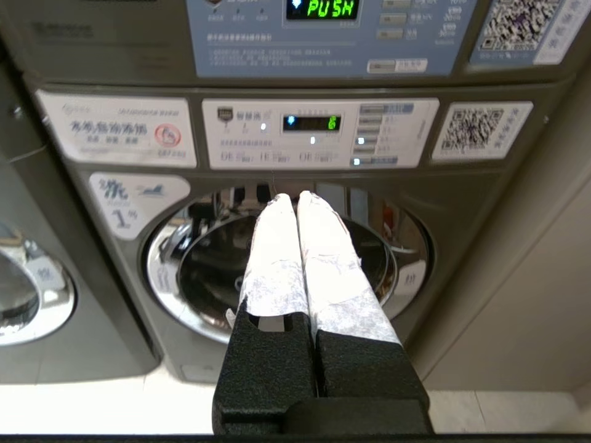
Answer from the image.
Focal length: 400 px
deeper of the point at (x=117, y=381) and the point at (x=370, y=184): The point at (x=117, y=381).
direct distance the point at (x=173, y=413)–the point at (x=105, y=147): 901 millimeters.
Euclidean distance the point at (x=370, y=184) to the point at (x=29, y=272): 657 millimeters.
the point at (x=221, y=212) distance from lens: 614 millimeters.
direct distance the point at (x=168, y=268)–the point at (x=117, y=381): 672 millimeters.
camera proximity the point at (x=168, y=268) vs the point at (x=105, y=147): The point at (x=105, y=147).
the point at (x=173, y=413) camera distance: 1125 millimeters.
